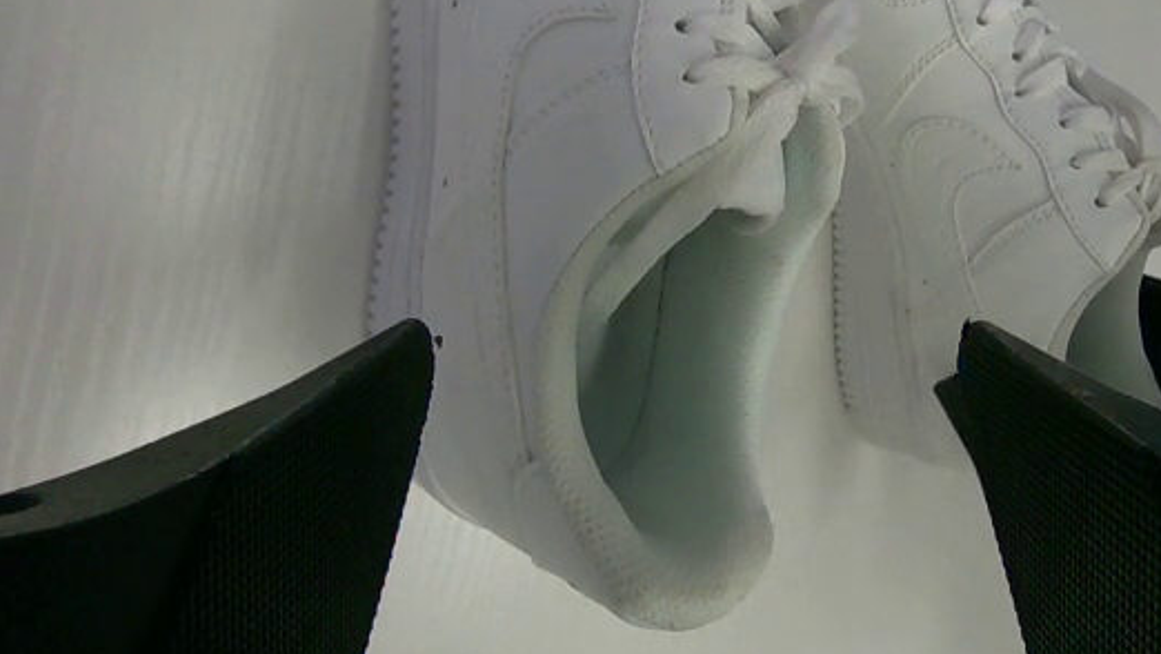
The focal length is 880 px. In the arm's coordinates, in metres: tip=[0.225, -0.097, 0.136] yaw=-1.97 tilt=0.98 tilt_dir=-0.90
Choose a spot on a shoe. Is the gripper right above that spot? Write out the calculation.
Shoe: pixel (623, 105)
Where the gripper would land: (586, 322)
Gap right in the picture ≈ 0.002 m
Gap up in the picture ≈ 0.043 m
Picture right, in the arm's axes = (cos(yaw), sin(yaw)) = (cos(-1.97), sin(-1.97)) = (-0.389, -0.921)
Picture up, in the arm's axes = (-sin(yaw), cos(yaw)) = (0.921, -0.389)
Move = gap right × picture right + gap up × picture up = 0.002 × (-0.389, -0.921) + 0.043 × (0.921, -0.389) = (0.039, -0.019) m
Goal = tip + move = (0.225, -0.097) + (0.039, -0.019) = (0.264, -0.116) m
Length of the move = √(0.039² + (-0.019)²) = 0.043 m
Lined up (within 0.02 m)? 0.043 ≥ 0.02, so no
